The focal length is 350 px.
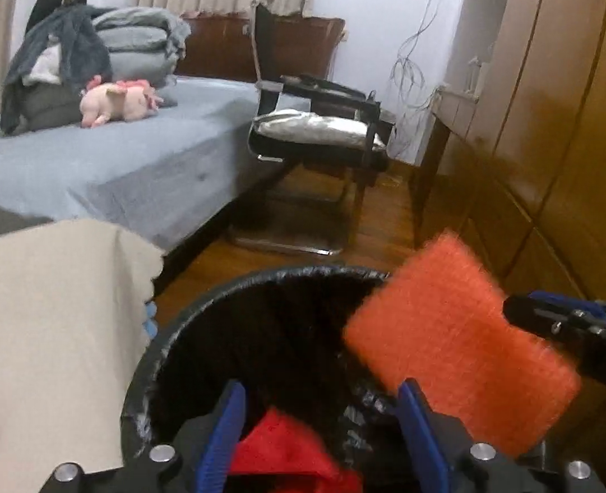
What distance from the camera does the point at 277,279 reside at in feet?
1.06

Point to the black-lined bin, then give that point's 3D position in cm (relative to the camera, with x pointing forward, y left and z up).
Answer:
(187,340), at (25.2, 9.1, -7.1)

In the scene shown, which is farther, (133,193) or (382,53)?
(382,53)

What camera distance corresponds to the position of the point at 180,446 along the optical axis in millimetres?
77

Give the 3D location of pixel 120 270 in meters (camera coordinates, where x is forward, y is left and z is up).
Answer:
(0.349, 0.207, -0.021)

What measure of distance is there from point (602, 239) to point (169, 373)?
0.50 m

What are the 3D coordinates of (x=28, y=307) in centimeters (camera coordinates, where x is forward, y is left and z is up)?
(25.2, 26.9, -4.6)

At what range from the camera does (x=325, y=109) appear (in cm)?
153.9

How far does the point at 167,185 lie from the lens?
0.88 m

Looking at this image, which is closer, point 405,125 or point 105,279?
point 105,279

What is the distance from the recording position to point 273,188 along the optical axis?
1791mm

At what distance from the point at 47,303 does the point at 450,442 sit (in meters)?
0.34

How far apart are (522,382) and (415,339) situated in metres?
0.07

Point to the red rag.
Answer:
[310, 492]

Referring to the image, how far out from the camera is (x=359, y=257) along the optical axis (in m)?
1.39

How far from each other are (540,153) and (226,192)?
3.334ft

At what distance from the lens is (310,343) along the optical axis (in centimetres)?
34.9

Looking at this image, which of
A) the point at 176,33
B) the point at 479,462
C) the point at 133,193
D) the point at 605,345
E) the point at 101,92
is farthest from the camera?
the point at 176,33

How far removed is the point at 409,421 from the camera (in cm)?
9.0
